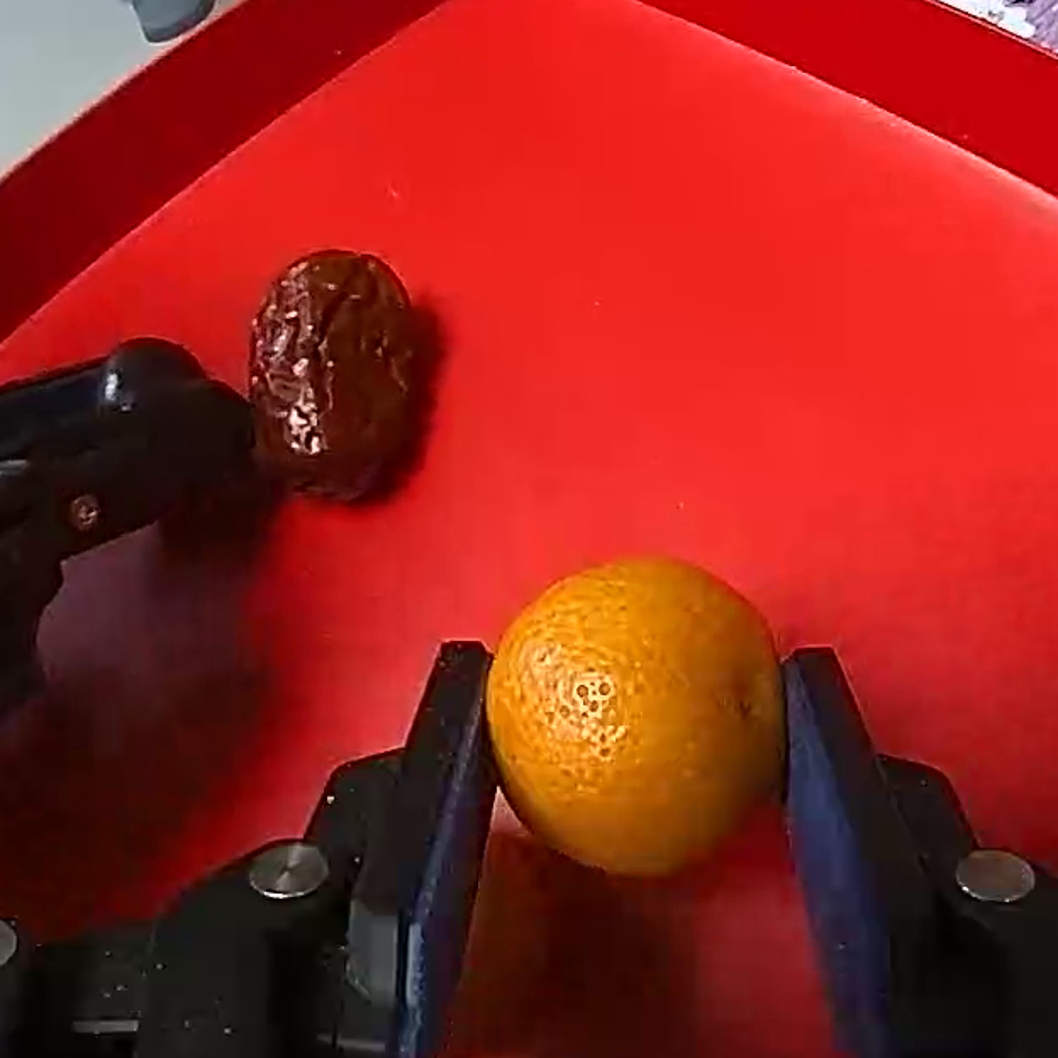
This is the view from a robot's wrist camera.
(1) gripper aperture needed for the orange?
Solution: 3.1 centimetres
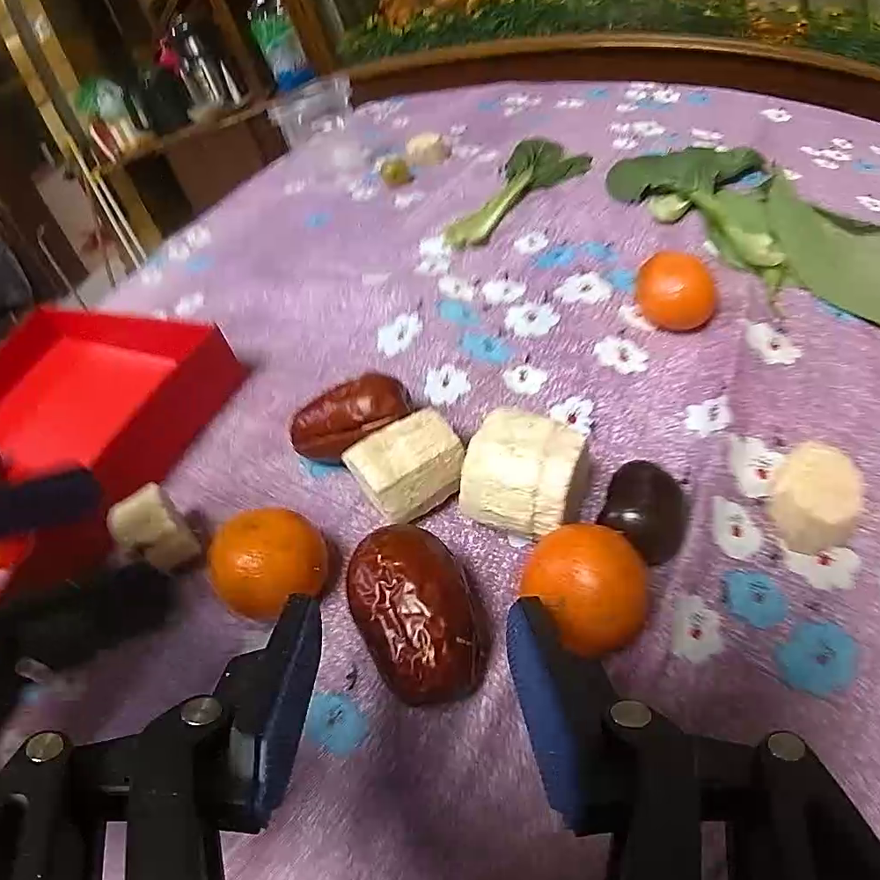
(2) gripper aperture needed for the red date?
Solution: 3.1 centimetres
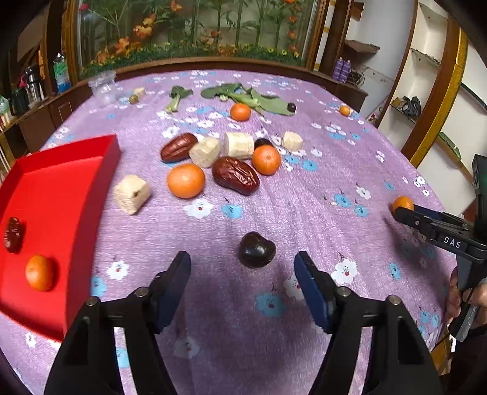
(3) gripper aperture needed for the dark plum?
Solution: 2.7 centimetres
